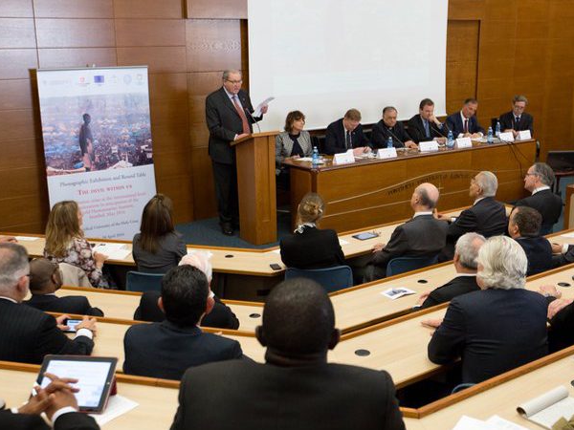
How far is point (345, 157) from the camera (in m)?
7.59
